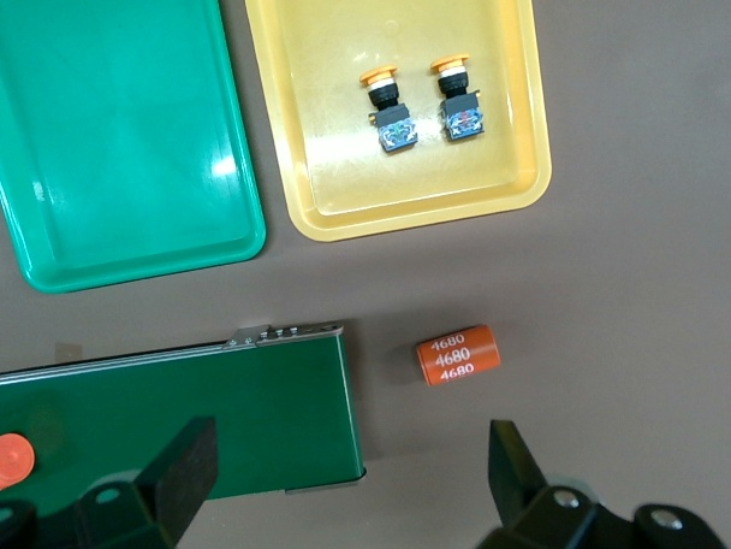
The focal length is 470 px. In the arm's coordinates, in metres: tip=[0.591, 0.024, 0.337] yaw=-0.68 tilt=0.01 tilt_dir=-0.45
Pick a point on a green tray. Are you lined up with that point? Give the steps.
Green tray: pixel (126, 175)
Spot straight below the gripper: (371, 282)
Error right in the picture ≈ -0.250 m
Error up in the picture ≈ 0.117 m
Picture right, in the arm's axes = (cos(yaw), sin(yaw)) = (cos(-0.68), sin(-0.68)) = (0.778, -0.629)
Picture up, in the arm's axes = (-sin(yaw), cos(yaw)) = (0.629, 0.778)
Move = error right · picture right + error up · picture up = -0.250 · (0.778, -0.629) + 0.117 · (0.629, 0.778) = (-0.121, 0.248) m
New position = tip + move = (0.591, 0.024) + (-0.121, 0.248) = (0.470, 0.272) m
Length of the move = √((-0.121)² + 0.248²) = 0.276 m
Lined up (within 0.02 m)? 0.276 ≥ 0.02, so no
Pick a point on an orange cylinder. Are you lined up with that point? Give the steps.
Orange cylinder: pixel (458, 355)
Spot straight below the gripper: (371, 282)
Error right in the picture ≈ 0.089 m
Error up in the picture ≈ -0.072 m
Picture right, in the arm's axes = (cos(yaw), sin(yaw)) = (cos(-0.68), sin(-0.68)) = (0.778, -0.629)
Picture up, in the arm's axes = (-sin(yaw), cos(yaw)) = (0.629, 0.778)
Move = error right · picture right + error up · picture up = 0.089 · (0.778, -0.629) + (-0.072) · (0.629, 0.778) = (0.024, -0.112) m
New position = tip + move = (0.591, 0.024) + (0.024, -0.112) = (0.615, -0.088) m
Length of the move = √(0.024² + (-0.112)²) = 0.115 m
Lined up (within 0.02 m)? 0.115 ≥ 0.02, so no
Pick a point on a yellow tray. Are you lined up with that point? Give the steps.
Yellow tray: pixel (327, 25)
Spot straight below the gripper: (371, 282)
Error right in the picture ≈ -0.039 m
Error up in the picture ≈ 0.259 m
Picture right, in the arm's axes = (cos(yaw), sin(yaw)) = (cos(-0.68), sin(-0.68)) = (0.778, -0.629)
Picture up, in the arm's axes = (-sin(yaw), cos(yaw)) = (0.629, 0.778)
Move = error right · picture right + error up · picture up = -0.039 · (0.778, -0.629) + 0.259 · (0.629, 0.778) = (0.133, 0.226) m
New position = tip + move = (0.591, 0.024) + (0.133, 0.226) = (0.724, 0.250) m
Length of the move = √(0.133² + 0.226²) = 0.262 m
Lined up (within 0.02 m)? 0.262 ≥ 0.02, so no
